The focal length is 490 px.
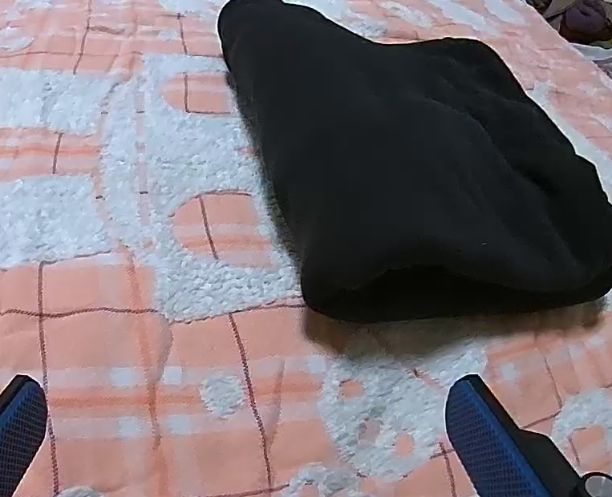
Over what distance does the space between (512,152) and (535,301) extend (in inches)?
3.22

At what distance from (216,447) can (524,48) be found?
0.62 metres

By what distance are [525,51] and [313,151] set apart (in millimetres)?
504

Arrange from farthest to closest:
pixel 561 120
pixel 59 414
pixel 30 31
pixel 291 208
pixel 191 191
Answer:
pixel 561 120 > pixel 30 31 > pixel 191 191 > pixel 291 208 > pixel 59 414

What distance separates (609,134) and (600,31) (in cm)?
127.8

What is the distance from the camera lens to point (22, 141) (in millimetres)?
243

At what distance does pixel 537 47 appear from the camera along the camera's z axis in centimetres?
60.4

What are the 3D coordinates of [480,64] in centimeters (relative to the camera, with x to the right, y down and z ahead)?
(12.6, -12.8, 31.7)

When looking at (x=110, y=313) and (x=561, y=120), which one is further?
(x=561, y=120)

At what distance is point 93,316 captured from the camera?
183 mm

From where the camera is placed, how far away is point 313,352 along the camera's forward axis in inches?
7.84

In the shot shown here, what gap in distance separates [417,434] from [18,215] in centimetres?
20.8

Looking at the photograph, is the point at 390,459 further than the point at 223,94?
No

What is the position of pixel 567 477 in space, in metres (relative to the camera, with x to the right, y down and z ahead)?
(0.048, 0.040, 0.073)

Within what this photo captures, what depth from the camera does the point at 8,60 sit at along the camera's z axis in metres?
0.29

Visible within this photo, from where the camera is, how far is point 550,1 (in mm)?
1444

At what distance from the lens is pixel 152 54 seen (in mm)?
332

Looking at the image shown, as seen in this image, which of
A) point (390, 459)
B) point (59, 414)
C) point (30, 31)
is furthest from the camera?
point (30, 31)

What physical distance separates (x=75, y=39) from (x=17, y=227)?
20.0cm

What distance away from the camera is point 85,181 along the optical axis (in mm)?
235

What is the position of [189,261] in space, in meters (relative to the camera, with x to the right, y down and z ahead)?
(-0.051, 0.006, 0.215)

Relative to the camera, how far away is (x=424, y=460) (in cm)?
18.5
